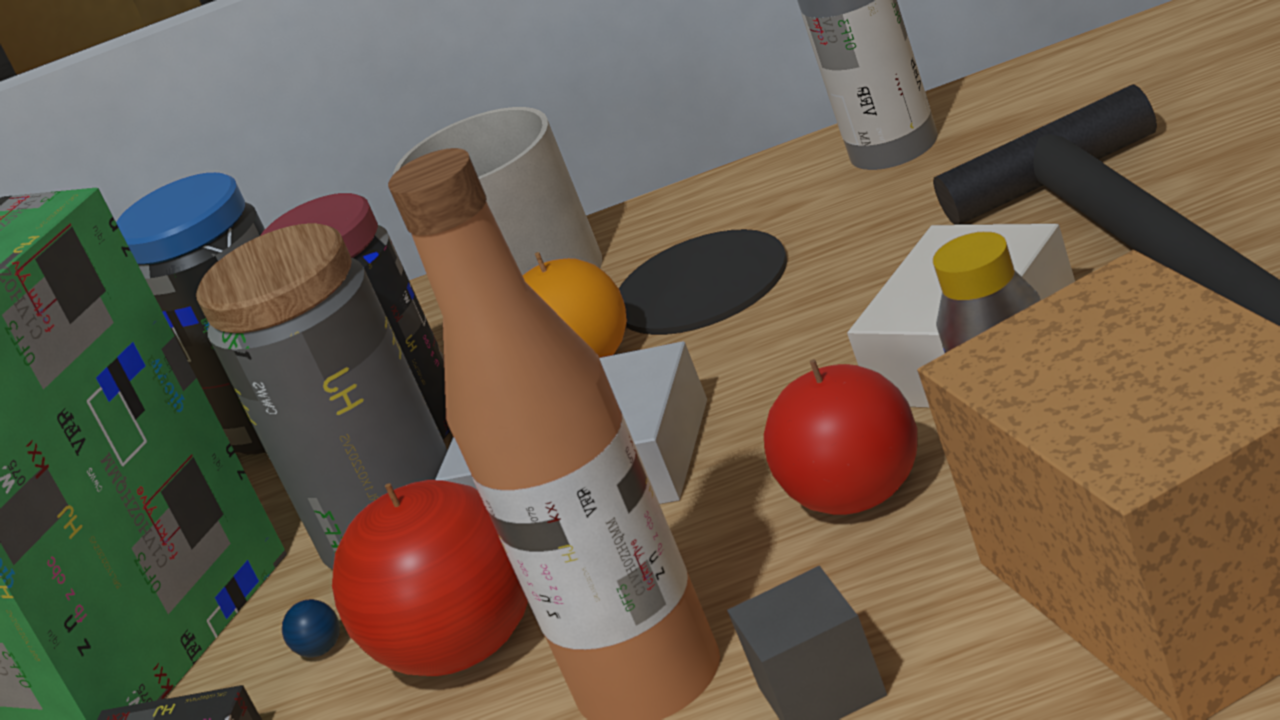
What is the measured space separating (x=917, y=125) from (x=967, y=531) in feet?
1.131

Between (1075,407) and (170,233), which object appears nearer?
(1075,407)

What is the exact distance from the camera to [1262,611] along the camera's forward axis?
0.756 meters

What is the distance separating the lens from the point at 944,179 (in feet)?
3.614

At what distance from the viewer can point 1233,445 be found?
729mm

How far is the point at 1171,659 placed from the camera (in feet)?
2.452

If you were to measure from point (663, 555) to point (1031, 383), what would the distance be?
0.152 m

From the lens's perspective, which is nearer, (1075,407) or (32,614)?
(1075,407)

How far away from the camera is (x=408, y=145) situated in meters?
1.492

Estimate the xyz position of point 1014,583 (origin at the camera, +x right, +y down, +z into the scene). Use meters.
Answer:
(0.141, 0.084, 0.852)

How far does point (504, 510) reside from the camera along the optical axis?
82.3cm

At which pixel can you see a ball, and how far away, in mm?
[310, 628], 966 mm

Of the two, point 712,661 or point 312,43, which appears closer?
point 712,661

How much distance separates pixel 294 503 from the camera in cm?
101.5

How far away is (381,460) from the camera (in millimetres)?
990

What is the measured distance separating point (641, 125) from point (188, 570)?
0.590 metres

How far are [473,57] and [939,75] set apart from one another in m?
0.310

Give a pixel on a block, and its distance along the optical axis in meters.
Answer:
(808, 649), 0.812 meters

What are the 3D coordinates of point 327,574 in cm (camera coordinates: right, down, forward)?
(-14.3, 9.8, 103.7)
